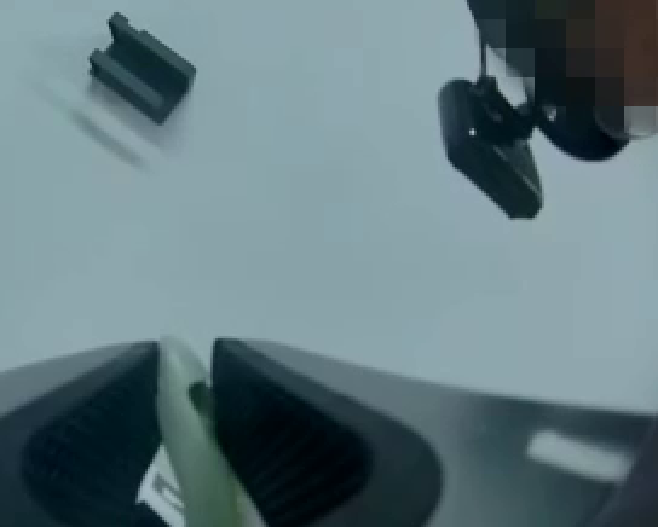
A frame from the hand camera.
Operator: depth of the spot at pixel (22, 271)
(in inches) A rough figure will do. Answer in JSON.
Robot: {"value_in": 19}
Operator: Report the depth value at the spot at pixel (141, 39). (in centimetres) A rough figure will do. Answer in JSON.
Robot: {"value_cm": 44}
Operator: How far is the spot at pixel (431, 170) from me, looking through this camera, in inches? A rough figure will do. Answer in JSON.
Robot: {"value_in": 32}
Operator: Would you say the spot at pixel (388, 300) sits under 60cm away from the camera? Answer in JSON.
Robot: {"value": false}
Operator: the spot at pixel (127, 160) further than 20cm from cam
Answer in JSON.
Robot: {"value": true}
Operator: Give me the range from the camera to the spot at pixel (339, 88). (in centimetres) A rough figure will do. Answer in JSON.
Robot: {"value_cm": 69}
